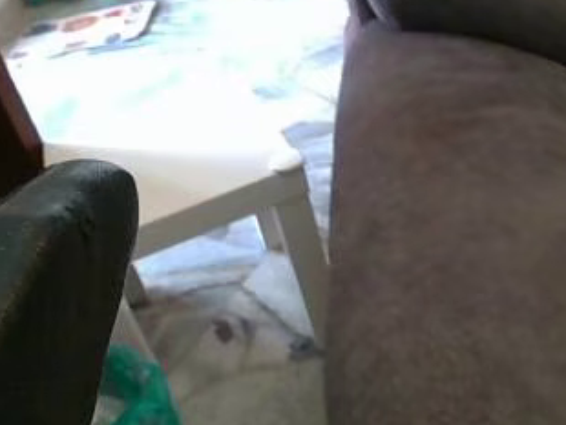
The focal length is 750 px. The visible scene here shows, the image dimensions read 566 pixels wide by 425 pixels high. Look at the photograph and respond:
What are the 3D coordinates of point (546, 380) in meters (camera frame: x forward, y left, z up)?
(0.346, -0.124, -0.078)

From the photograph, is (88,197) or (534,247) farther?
(534,247)

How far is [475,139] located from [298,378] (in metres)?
0.68

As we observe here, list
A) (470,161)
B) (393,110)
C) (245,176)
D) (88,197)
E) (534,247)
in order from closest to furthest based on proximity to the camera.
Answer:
(88,197) < (534,247) < (470,161) < (393,110) < (245,176)

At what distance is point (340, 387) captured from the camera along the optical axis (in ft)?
1.34

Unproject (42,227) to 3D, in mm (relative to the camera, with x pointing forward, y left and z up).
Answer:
(75, 24, -1)

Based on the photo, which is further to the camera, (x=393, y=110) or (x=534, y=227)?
(x=393, y=110)

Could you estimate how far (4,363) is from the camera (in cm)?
6.4

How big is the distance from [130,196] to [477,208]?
1.262 ft

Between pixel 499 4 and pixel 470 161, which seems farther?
pixel 499 4

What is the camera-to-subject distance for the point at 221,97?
3.780 feet

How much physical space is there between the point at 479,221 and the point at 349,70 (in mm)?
328

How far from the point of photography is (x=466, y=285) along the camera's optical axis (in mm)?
407

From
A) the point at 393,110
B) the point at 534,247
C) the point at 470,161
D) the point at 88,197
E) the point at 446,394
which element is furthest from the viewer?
the point at 393,110

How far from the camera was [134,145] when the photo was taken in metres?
1.10

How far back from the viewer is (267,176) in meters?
0.94

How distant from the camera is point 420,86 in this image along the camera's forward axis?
0.62m

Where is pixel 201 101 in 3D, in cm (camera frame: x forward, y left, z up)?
(116.7, 13.0, 18.1)

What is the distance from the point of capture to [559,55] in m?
0.66

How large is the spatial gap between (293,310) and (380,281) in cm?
81.6

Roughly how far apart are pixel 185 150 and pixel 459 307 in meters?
0.71

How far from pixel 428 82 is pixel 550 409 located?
0.35 metres

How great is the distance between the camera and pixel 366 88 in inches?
26.18
